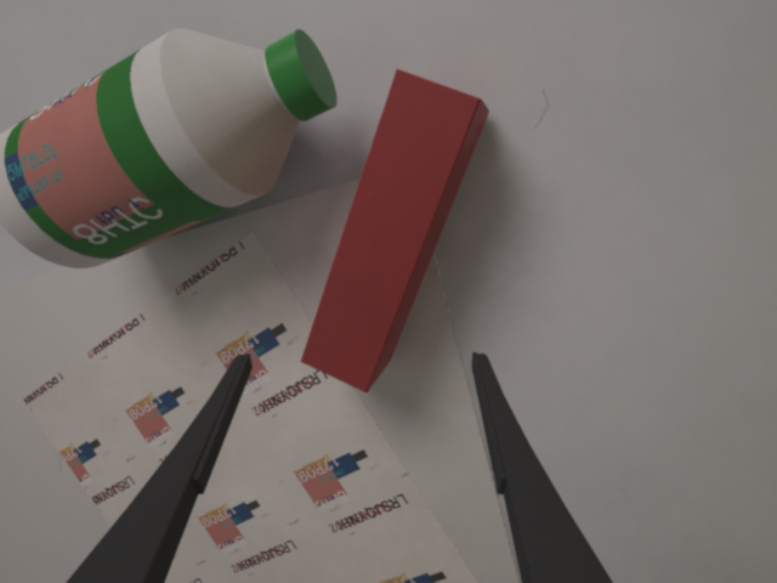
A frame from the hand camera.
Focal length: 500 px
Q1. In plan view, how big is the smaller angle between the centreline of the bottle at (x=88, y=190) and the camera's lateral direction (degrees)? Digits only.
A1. 21

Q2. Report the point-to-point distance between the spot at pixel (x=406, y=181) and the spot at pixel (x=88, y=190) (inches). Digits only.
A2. 5

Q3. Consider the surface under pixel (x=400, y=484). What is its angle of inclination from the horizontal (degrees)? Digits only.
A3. 0

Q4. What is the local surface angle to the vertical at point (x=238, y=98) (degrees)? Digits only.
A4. 51

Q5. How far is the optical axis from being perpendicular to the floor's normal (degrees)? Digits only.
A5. 70

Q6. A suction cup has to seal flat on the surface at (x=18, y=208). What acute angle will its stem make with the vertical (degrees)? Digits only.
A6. 11

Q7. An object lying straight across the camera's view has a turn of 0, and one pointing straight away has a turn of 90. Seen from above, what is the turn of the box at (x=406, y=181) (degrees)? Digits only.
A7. 70

